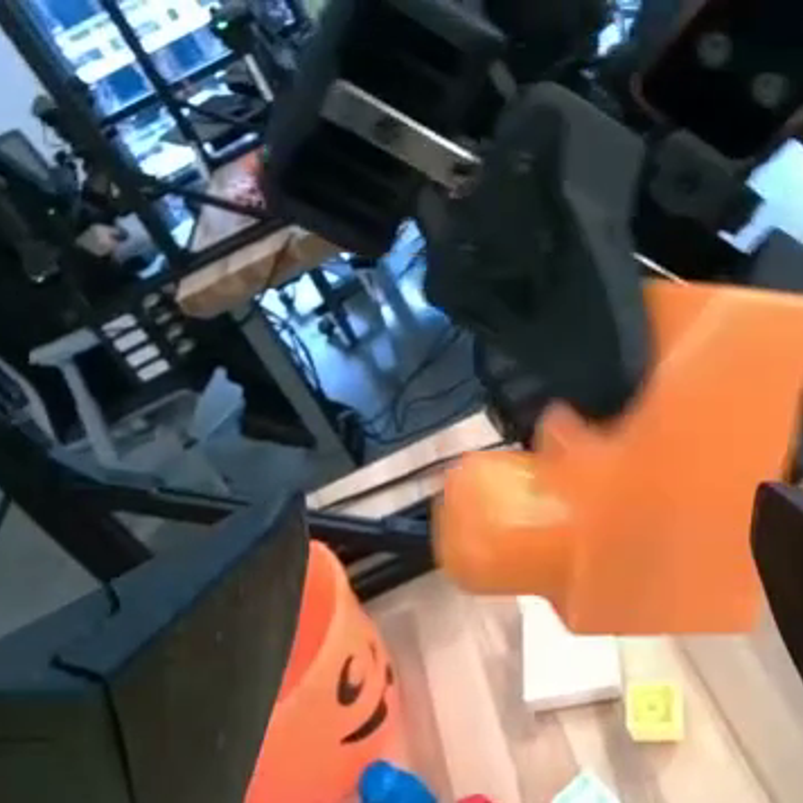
**Is the yellow studded block less than 27 cm from the gripper's fingertips?**
no

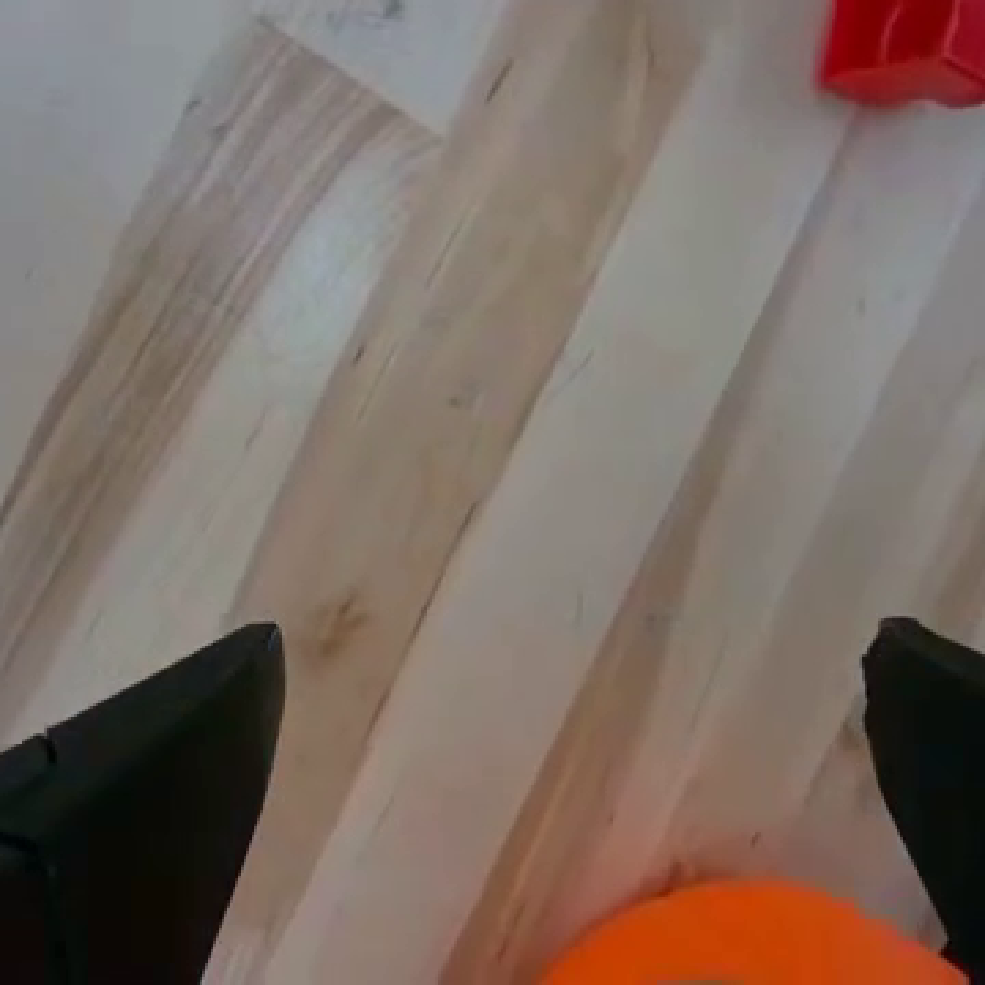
**Is the red two-stud block less than 9 cm from the gripper's fingertips?**
no

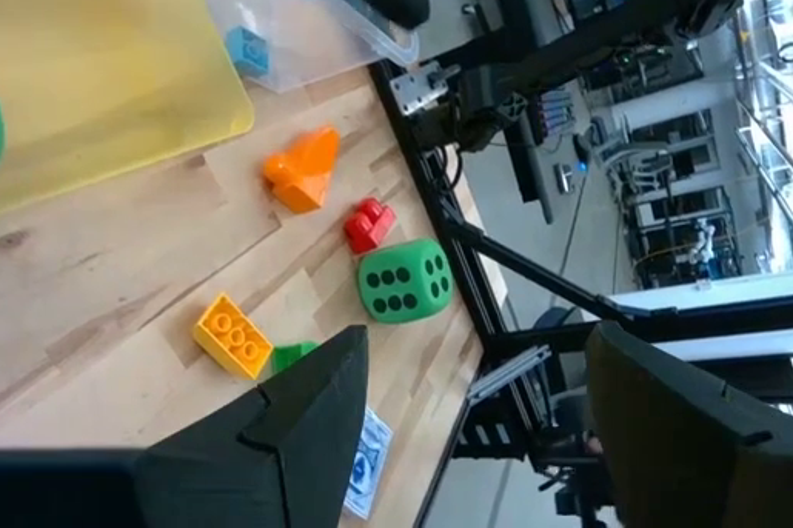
**Is the green die @ (404,273) less than 81 cm from the gripper's fingertips?**
yes

